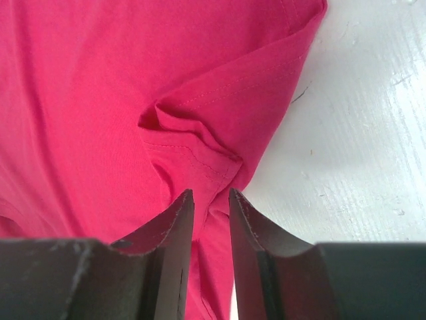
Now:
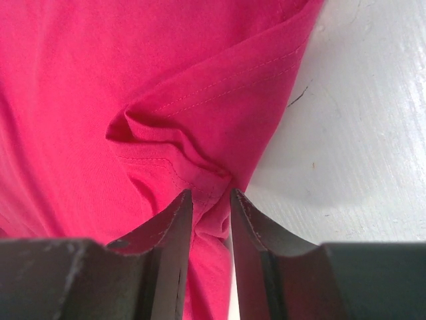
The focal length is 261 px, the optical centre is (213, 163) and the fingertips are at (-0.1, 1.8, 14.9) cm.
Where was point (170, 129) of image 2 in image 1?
[192, 120]
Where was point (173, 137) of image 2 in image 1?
[194, 127]
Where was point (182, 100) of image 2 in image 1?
[204, 96]
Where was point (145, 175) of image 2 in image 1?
[166, 161]
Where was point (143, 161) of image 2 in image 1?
[166, 148]
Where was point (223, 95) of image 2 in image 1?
[239, 92]
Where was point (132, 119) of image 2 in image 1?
[161, 111]
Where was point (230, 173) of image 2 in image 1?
[241, 158]
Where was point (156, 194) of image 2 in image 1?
[174, 179]
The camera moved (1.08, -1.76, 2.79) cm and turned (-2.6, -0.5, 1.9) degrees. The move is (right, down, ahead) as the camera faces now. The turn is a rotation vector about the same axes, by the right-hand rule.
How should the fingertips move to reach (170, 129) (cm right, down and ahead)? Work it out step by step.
Same point in image 1: (192, 120)
Lens distortion: small
Without the rotation = (192, 120) rotated by (2.6, 0.5, -1.9) degrees = (192, 108)
Shift in x = 192 − 170 = 22 px
Pixels from centre = 192 − 213 = -21 px
Depth = (focal length × move right − pixels from centre × move ahead) / shift = (261 × 1.08 − (-21) × 2.79) / 22 = (281.88 − (-58.59)) / 22 = 340.47 / 22 = 15.5 cm
Right of the camera = (x − centre x) × depth / focal length = (170 − 213) × 15.5 / 261 = -2.6 cm
Down from the camera = (y − centre y) × depth / focal length = (129 − 163) × 15.5 / 261 = -2.0 cm
From the fingertips = (right, down, depth) − fingertips = (-2.6, -2.0, 15.5) − (-0.1, 1.8, 14.9) = (-2.5, -3.8, 0.6) cm
Would the fingertips close on that exact spot? no
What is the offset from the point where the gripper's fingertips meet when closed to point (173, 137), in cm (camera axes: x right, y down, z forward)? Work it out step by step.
Same point in image 1: (194, 127)
Lens distortion: small
Without the rotation = (194, 127) rotated by (2.6, 0.5, -1.9) degrees = (195, 115)
Shift in x = 195 − 173 = 22 px
Pixels from centre = 195 − 213 = -18 px
Depth = (focal length × move right − pixels from centre × move ahead) / shift = (261 × 1.08 − (-18) × 2.79) / 22 = (281.88 − (-50.22)) / 22 = 332.1 / 22 = 15.1 cm
Right of the camera = (x − centre x) × depth / focal length = (173 − 213) × 15.1 / 261 = -2.3 cm
Down from the camera = (y − centre y) × depth / focal length = (137 − 163) × 15.1 / 261 = -1.5 cm
From the fingertips = (right, down, depth) − fingertips = (-2.3, -1.5, 15.1) − (-0.1, 1.8, 14.9) = (-2.2, -3.3, 0.2) cm
Would the fingertips close on that exact spot? no
